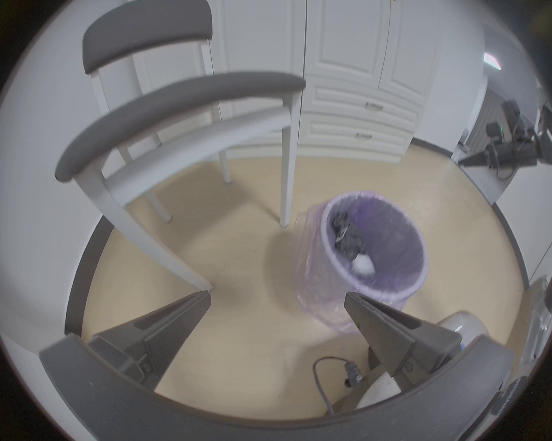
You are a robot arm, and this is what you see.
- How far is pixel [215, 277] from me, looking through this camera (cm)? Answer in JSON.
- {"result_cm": 42.4}
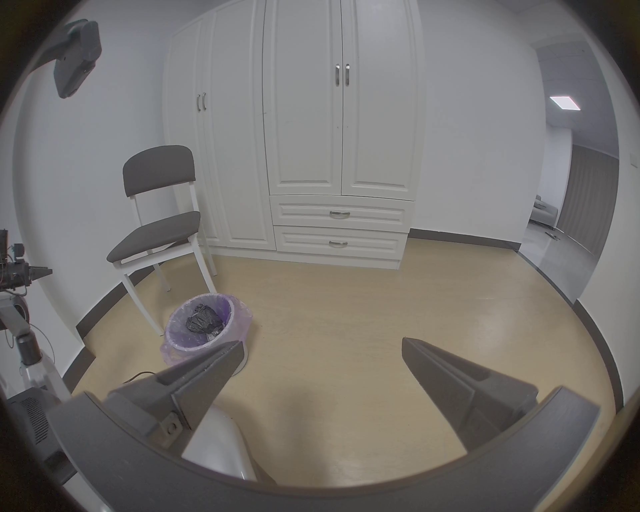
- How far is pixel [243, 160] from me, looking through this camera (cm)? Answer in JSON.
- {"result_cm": 83.8}
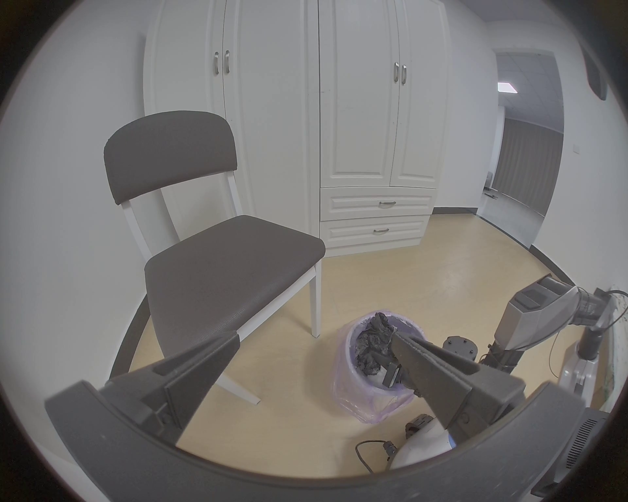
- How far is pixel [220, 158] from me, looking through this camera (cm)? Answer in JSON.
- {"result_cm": 44.5}
